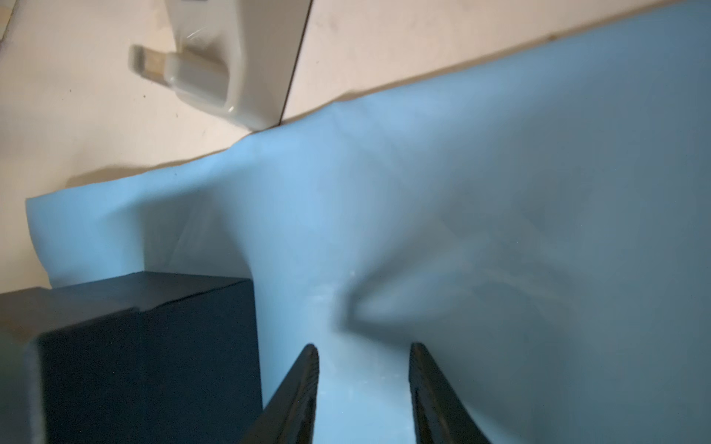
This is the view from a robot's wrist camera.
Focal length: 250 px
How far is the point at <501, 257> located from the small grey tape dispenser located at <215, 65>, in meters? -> 0.126 m.
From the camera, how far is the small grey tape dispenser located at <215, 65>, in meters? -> 0.098 m.
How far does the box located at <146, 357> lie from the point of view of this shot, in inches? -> 3.5 in.
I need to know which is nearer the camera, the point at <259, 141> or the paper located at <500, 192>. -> The paper located at <500, 192>.
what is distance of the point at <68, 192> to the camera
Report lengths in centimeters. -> 24.5 cm.
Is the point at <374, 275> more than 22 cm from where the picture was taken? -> Nope.
